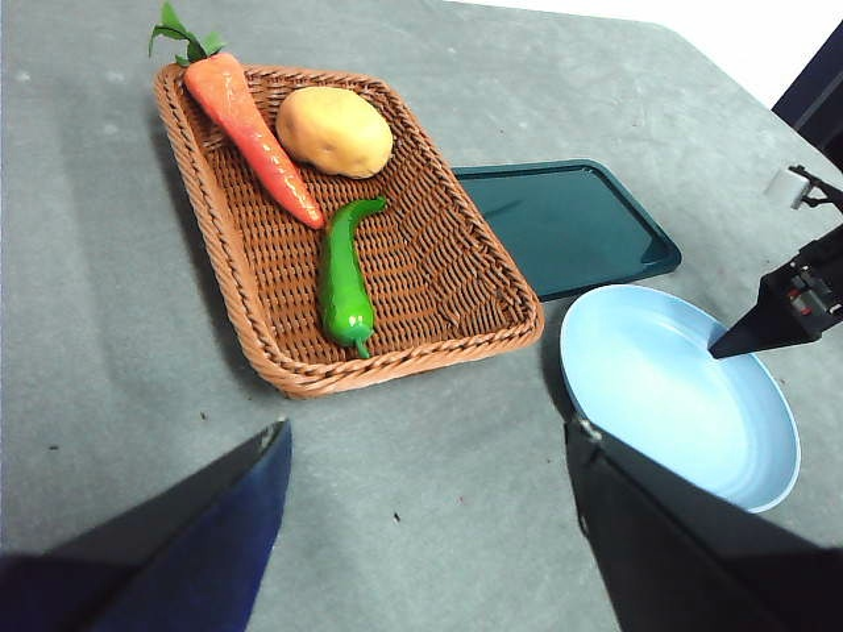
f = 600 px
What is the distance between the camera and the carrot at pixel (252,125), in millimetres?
417 mm
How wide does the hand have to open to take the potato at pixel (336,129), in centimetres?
6.4 cm
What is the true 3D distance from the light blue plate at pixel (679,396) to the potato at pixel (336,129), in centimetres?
33.4 cm
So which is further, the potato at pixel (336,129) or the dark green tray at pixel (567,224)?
The dark green tray
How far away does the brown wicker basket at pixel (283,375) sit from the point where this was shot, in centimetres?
29.7 cm
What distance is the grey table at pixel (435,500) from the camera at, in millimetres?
350 mm
